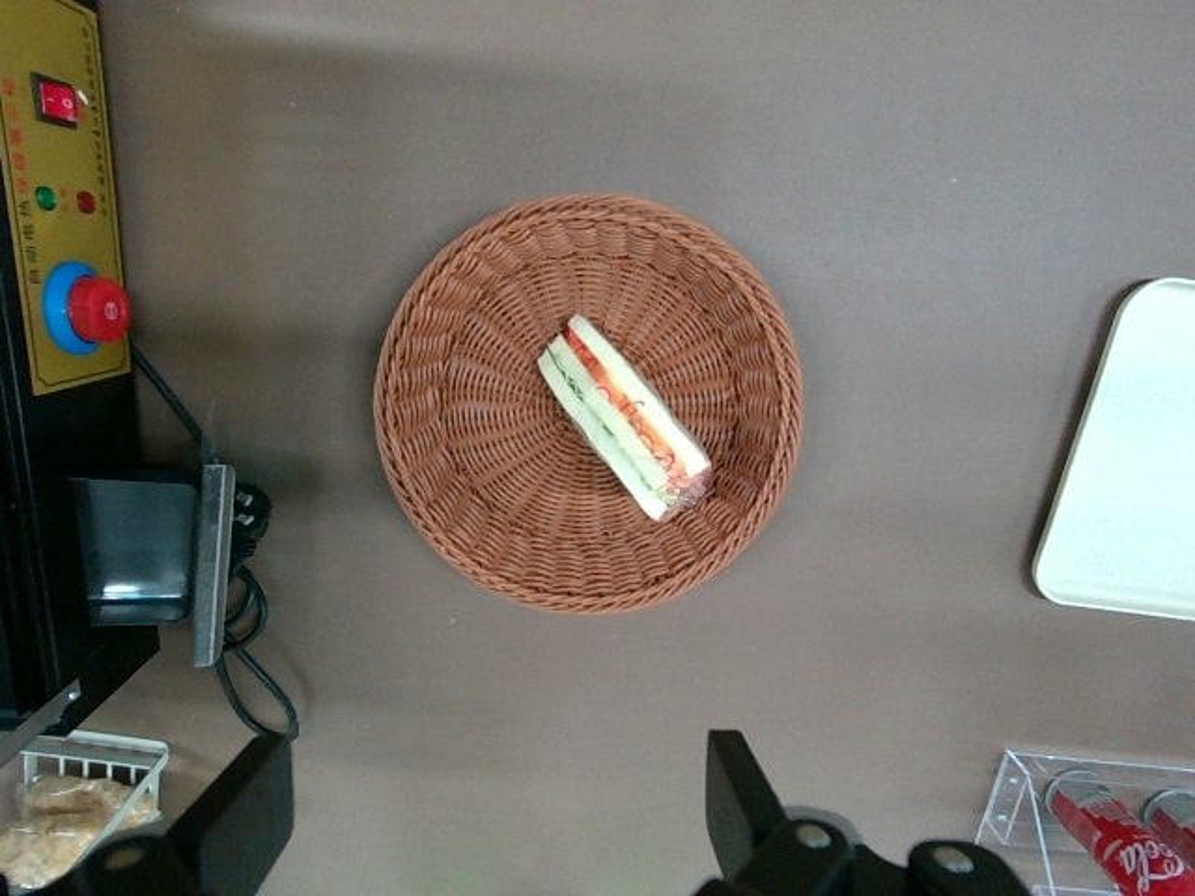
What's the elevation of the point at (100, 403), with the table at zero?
It's 53 mm up.
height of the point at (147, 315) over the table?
It's 0 mm up.
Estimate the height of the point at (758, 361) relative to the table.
Its height is 40 mm.
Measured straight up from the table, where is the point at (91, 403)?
Its height is 63 mm.
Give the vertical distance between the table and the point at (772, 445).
Its height is 51 mm.
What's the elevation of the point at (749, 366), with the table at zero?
It's 29 mm up.
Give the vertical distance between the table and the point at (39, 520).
It's 126 mm up.
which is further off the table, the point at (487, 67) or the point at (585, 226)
The point at (585, 226) is higher.
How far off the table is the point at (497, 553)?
It's 35 mm up.
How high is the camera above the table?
The camera is at 541 mm.
